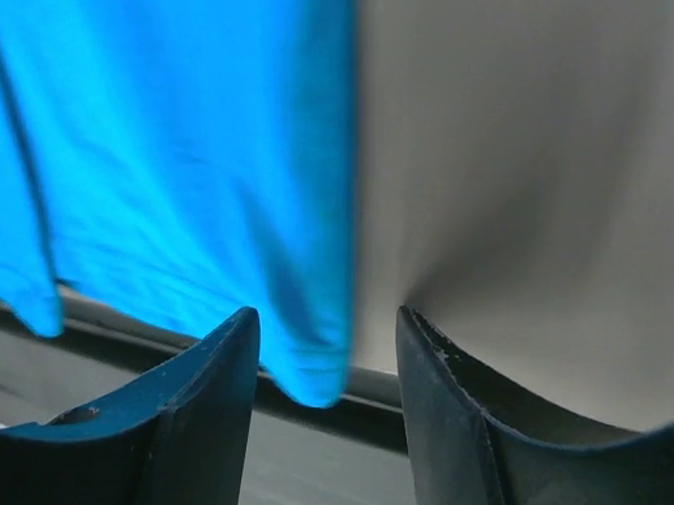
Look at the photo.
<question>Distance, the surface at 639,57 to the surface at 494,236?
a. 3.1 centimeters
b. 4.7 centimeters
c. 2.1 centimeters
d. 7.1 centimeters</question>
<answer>b.</answer>
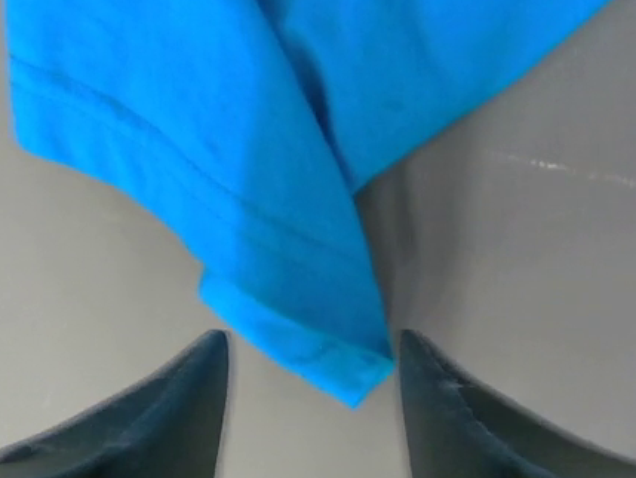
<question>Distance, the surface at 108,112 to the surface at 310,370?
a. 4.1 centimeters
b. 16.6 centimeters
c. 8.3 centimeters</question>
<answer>c.</answer>
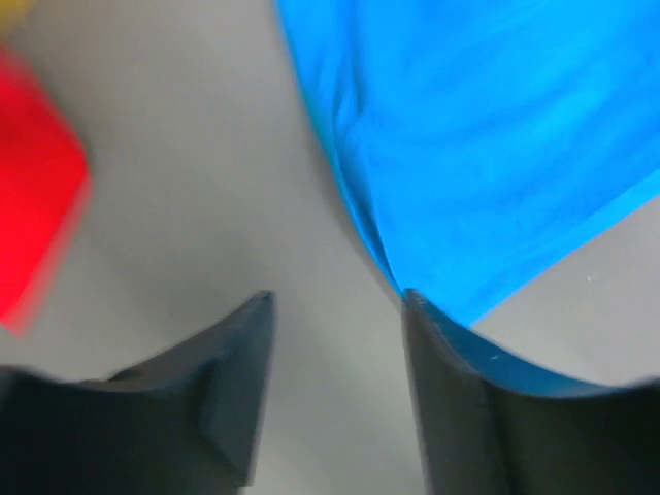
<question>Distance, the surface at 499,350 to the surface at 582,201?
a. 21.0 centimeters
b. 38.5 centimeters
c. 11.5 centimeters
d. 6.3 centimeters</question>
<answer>a.</answer>
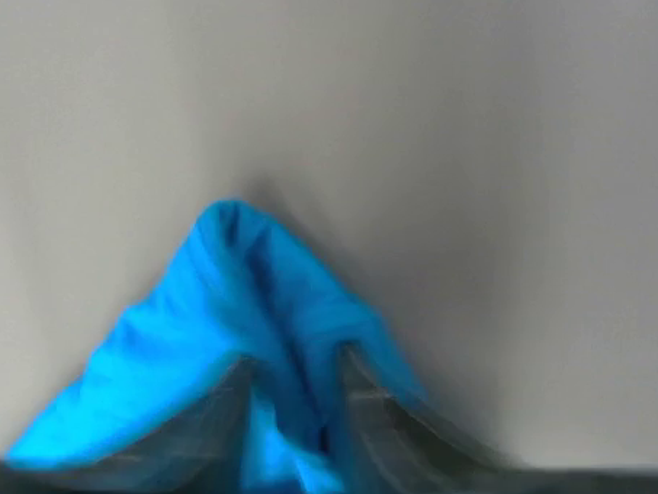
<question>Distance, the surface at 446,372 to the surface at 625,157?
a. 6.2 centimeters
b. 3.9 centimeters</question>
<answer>a.</answer>
